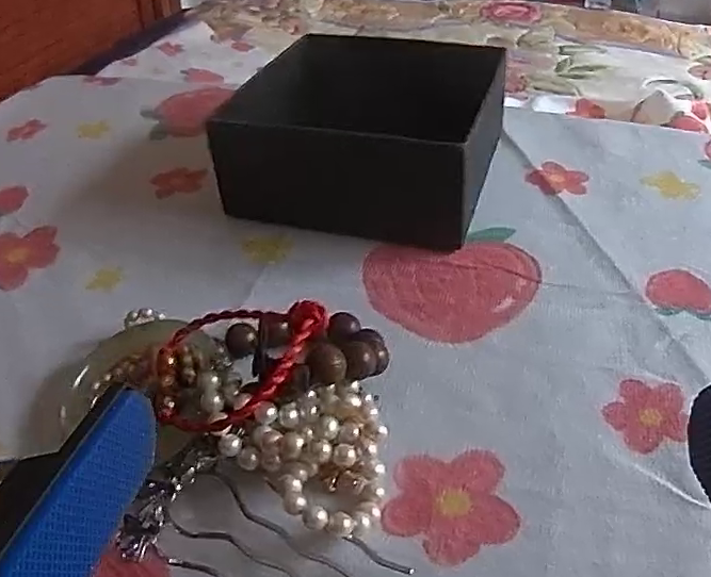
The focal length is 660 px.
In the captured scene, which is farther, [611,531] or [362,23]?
[362,23]

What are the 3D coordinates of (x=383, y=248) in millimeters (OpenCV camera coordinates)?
(13, -19, 311)

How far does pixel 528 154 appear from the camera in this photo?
370 millimetres

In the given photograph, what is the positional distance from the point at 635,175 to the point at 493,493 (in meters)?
0.224

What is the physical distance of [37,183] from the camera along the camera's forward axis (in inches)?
15.11

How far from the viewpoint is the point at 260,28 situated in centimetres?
129.3

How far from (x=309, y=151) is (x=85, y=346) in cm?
13.4

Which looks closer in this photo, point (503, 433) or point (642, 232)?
point (503, 433)

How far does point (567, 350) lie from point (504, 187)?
123 mm

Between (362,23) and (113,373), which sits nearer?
(113,373)

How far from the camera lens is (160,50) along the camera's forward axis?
3.752 feet

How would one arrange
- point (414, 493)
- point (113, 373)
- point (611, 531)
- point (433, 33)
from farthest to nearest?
point (433, 33)
point (113, 373)
point (414, 493)
point (611, 531)

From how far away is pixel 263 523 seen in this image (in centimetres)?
19.6

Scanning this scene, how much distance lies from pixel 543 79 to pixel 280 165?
3.146ft

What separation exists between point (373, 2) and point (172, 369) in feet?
4.562

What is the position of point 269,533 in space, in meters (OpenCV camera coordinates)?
(-0.029, 0.079, 0.200)

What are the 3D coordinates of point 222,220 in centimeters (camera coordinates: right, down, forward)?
(-7.0, -3.4, 33.8)

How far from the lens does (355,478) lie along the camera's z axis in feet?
0.690

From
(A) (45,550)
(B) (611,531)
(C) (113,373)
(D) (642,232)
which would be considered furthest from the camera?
(D) (642,232)

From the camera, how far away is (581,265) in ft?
0.953

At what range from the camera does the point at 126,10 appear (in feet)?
4.222

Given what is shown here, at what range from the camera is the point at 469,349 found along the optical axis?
257 millimetres

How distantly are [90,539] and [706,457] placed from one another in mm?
99
